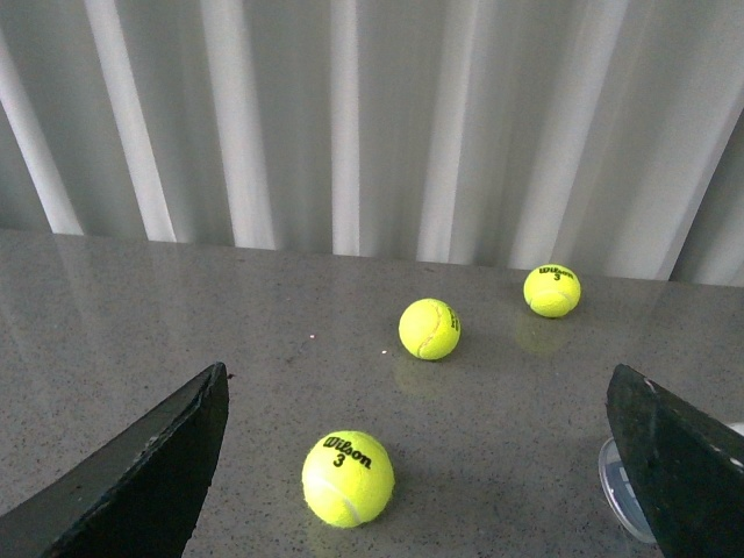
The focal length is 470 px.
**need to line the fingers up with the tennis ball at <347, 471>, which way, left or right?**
Left

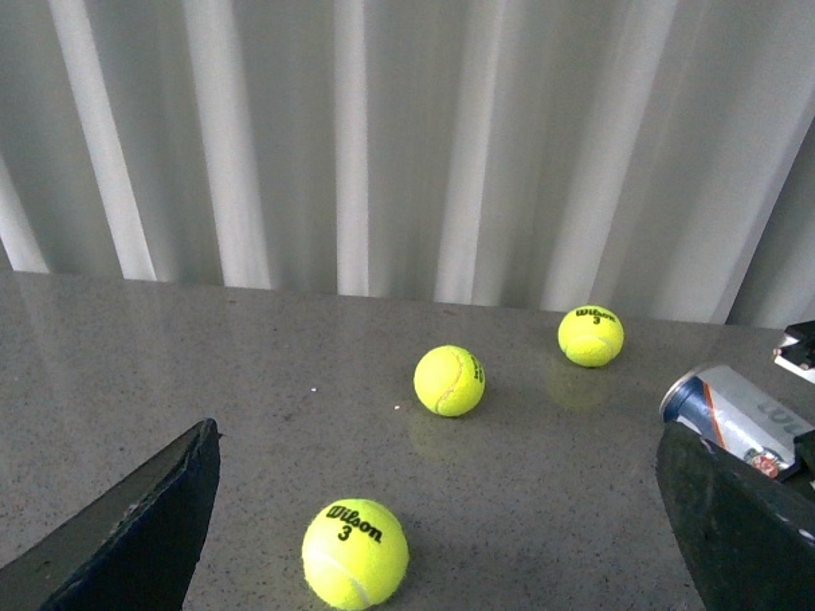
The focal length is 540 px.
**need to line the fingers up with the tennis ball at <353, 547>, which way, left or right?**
Left

